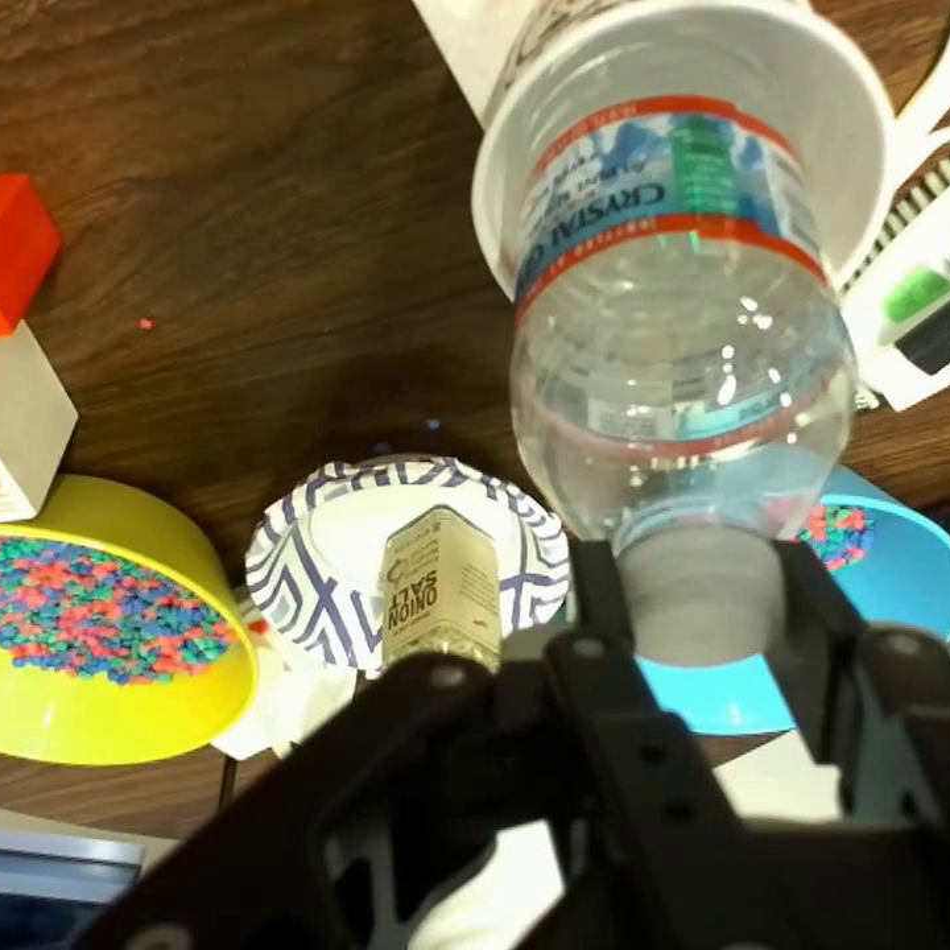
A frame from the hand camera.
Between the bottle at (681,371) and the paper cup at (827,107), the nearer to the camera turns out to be the bottle.
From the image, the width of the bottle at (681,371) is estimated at 5.9 cm.
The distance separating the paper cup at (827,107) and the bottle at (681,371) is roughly 7.6 cm.
